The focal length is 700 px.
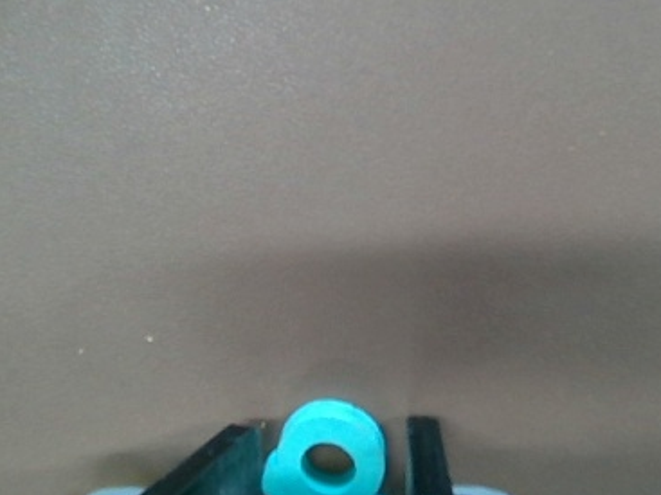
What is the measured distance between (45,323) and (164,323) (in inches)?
1.06

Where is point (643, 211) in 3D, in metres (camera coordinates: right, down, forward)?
(0.069, -0.008, 0.150)

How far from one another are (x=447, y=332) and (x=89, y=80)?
0.097 meters

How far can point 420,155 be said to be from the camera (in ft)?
0.497

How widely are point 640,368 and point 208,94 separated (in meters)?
0.114

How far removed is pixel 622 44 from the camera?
0.145 meters

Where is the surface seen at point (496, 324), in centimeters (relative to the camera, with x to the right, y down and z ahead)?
(3.7, 1.7, 15.5)

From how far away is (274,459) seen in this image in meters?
0.150

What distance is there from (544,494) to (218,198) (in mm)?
100

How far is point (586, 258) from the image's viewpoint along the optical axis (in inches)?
5.98

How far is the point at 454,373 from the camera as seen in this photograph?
157 millimetres

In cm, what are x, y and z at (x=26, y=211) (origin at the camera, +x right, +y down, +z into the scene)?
(-6.7, -0.8, 15.9)

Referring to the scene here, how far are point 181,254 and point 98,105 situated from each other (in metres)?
0.037

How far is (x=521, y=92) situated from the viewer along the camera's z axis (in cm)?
14.8

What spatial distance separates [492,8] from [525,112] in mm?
24

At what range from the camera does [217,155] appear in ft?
0.506

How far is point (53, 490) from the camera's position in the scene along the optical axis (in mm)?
167

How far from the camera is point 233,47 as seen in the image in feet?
0.495
